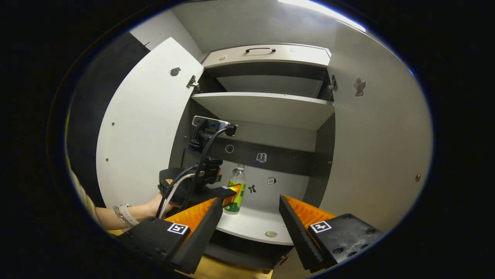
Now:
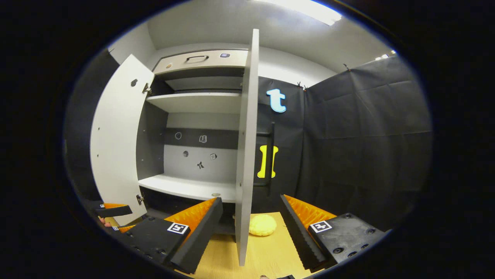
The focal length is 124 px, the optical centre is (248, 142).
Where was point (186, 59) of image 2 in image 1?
[246, 51]
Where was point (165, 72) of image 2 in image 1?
[218, 65]
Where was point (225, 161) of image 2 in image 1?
[286, 187]
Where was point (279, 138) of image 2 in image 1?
hidden
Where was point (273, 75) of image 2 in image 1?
hidden
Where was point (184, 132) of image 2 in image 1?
[237, 146]
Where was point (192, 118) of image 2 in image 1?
[250, 128]
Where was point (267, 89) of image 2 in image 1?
hidden
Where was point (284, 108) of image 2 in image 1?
hidden
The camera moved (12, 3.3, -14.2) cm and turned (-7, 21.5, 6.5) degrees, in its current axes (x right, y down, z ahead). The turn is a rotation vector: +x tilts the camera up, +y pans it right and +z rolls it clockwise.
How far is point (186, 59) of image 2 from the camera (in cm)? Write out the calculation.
In image 1: (246, 51)
Lens distortion: too large to triangulate
Estimated depth ≈ 42.0 cm
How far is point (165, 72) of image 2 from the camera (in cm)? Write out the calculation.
In image 1: (218, 65)
Lens distortion: too large to triangulate
Estimated depth ≈ 41.0 cm
